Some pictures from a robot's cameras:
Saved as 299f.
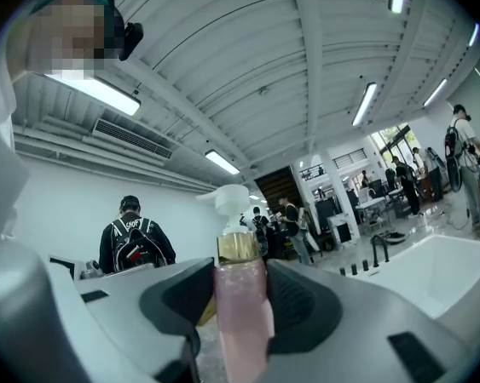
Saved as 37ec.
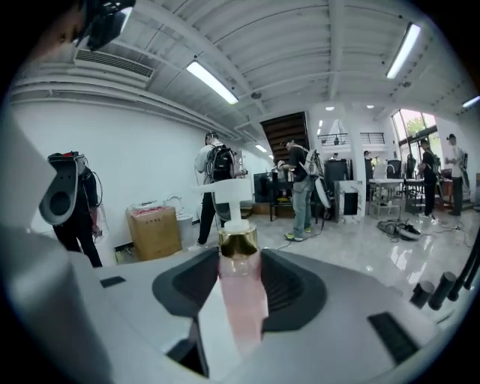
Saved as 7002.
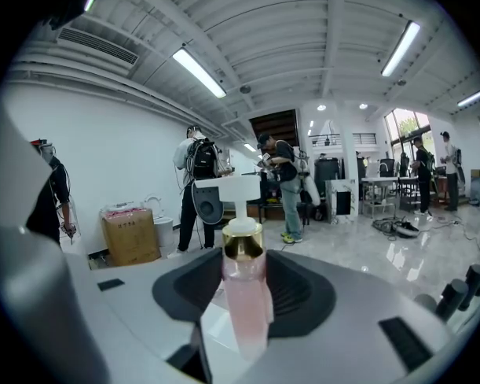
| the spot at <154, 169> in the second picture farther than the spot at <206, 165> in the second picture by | 0.63 metres |
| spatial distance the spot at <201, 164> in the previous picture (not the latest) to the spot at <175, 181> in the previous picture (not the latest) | 1.42 metres |
